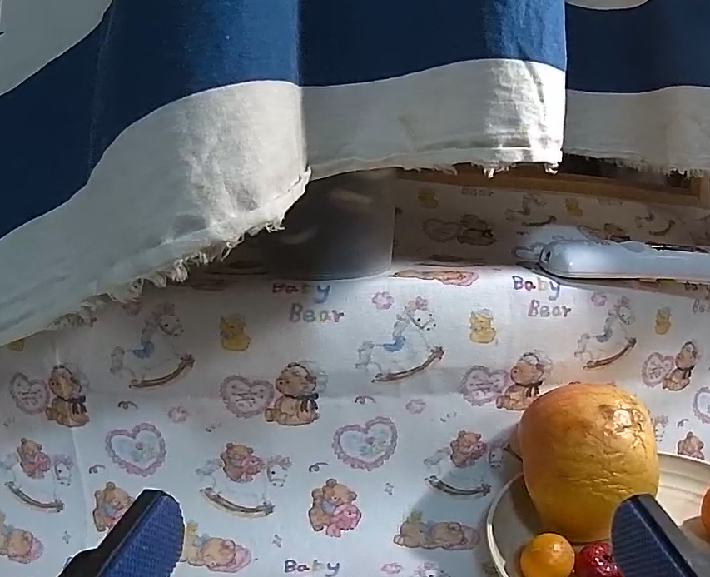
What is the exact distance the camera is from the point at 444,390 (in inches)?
10.87

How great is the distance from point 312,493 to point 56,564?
162mm

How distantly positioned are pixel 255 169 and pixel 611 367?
25.0 centimetres

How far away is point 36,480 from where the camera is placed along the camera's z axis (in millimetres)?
249

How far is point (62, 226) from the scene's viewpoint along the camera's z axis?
17.8 cm

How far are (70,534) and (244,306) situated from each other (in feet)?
0.58

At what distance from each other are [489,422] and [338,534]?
0.11 m

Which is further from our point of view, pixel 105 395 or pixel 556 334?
pixel 556 334

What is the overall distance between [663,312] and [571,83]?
0.545 feet

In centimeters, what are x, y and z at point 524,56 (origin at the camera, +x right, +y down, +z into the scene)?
(7.1, -10.3, 19.8)

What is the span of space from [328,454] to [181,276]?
0.530 ft

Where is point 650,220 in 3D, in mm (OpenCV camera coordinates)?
(268, -69, 410)

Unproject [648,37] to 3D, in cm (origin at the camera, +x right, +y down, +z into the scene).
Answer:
(18.3, -16.9, 26.1)

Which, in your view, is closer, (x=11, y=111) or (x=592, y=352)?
(x=11, y=111)

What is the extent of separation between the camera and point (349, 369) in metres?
0.26

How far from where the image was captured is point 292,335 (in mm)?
258

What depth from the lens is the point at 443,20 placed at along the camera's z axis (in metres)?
0.20

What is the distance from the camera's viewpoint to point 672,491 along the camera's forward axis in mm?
270

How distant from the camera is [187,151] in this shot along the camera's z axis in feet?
0.47

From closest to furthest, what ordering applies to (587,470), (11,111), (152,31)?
(152,31)
(11,111)
(587,470)

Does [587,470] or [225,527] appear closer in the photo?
[587,470]

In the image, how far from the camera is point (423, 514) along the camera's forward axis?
276mm

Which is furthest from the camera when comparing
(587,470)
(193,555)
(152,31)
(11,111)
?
(193,555)
